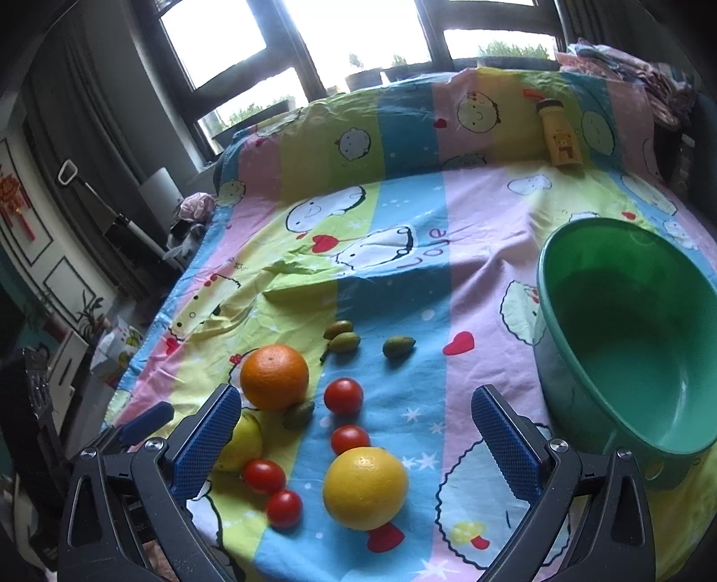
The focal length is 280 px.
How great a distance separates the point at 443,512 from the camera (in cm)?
13.5

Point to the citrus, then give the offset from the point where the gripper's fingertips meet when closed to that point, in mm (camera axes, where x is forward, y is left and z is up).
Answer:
(365, 488), offset (-1, -4, -63)

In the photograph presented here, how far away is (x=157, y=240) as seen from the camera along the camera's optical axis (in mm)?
1141

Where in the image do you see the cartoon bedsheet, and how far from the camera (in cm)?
(403,224), 35.9 cm

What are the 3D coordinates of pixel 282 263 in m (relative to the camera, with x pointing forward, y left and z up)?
(0.377, 0.104, 0.060)

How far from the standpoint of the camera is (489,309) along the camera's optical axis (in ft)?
0.71

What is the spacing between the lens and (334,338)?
0.26 meters

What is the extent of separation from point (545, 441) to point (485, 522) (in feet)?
0.34

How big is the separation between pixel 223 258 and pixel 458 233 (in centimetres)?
43.0

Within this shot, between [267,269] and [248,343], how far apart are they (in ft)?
0.45

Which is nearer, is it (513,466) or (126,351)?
(513,466)

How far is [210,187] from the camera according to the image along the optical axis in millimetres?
1126

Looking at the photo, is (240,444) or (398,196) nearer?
(240,444)

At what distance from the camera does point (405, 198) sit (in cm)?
43.2

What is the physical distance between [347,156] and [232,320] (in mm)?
420

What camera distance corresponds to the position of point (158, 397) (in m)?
0.30

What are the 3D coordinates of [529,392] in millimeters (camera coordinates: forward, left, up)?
(148, -113, -56)

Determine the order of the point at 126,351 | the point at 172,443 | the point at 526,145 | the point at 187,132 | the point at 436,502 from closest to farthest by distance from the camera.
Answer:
the point at 172,443
the point at 436,502
the point at 526,145
the point at 126,351
the point at 187,132

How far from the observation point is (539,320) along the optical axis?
0.15m
